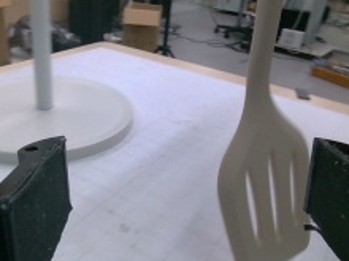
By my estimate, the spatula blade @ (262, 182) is 20.0cm from the camera.
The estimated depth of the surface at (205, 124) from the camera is 43.0cm.
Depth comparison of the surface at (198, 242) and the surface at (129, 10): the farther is the surface at (129, 10).
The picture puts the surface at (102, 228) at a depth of 25.2cm.
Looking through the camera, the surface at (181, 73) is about 59.5cm away.
